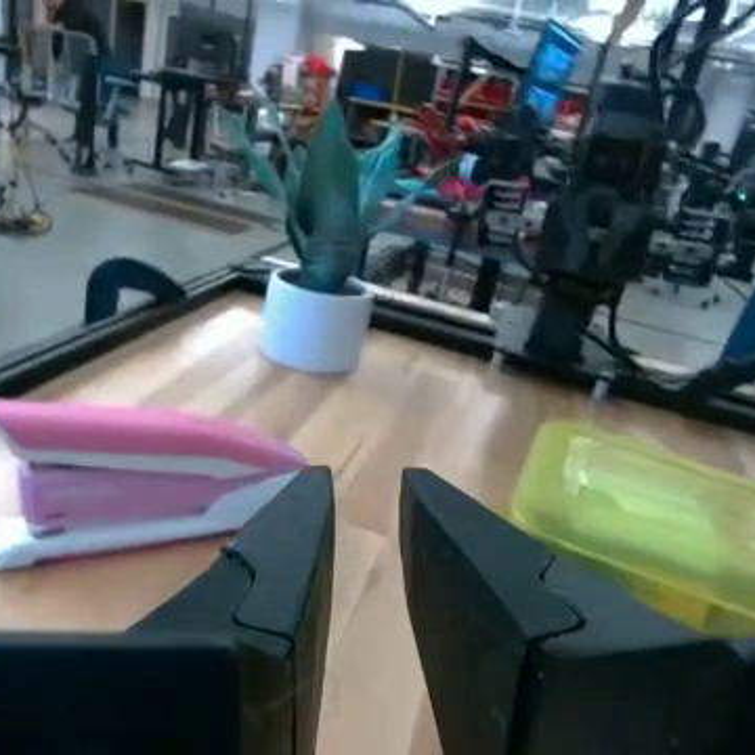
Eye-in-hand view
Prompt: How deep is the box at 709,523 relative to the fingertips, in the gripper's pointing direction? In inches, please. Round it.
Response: 10 in along the approach axis.

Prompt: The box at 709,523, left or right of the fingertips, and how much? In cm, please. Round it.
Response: It comes to 22 cm to the right.

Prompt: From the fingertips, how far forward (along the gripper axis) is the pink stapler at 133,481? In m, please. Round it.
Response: Approx. 0.20 m.

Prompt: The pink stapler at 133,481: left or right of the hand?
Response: Hmm, left.

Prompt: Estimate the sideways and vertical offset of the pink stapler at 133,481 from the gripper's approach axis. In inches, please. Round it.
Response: Move 4 in to the left and 4 in down.

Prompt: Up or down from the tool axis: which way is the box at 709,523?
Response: In the gripper frame, the vertical direction toward the box at 709,523 is down.

